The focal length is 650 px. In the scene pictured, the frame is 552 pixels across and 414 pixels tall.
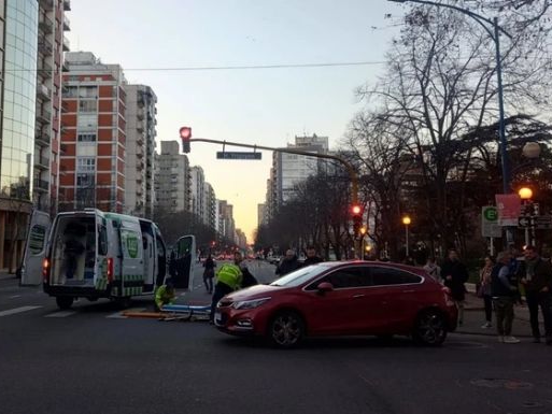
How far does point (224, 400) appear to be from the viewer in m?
7.14

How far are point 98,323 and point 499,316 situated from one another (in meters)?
8.82

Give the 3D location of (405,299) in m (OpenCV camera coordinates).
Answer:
(2.40, 1.72, 12.25)

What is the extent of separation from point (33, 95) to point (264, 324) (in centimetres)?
5837

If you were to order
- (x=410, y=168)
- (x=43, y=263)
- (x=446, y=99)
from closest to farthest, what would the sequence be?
(x=43, y=263)
(x=446, y=99)
(x=410, y=168)

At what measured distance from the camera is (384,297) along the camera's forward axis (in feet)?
39.7

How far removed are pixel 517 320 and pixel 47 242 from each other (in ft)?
42.7

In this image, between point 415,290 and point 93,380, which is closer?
point 93,380

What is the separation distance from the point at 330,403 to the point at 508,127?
23.6 m

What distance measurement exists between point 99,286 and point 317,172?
138 feet

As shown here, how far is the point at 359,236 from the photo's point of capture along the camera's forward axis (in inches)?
1019

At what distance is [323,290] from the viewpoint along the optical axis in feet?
38.0

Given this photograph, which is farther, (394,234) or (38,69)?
(38,69)

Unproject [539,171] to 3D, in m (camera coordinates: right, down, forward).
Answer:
(17.15, -2.31, 43.21)

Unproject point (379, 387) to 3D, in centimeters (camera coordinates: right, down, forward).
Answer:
(127, 222, 809)

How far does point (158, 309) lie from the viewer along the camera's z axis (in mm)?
17848

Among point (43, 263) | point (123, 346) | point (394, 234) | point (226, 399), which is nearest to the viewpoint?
point (226, 399)

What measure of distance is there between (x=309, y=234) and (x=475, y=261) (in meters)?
25.0

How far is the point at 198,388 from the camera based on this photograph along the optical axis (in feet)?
25.3

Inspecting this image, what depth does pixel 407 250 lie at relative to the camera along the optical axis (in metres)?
42.1

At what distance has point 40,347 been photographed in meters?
10.8

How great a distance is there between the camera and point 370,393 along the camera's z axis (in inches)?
305

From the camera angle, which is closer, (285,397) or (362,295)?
(285,397)
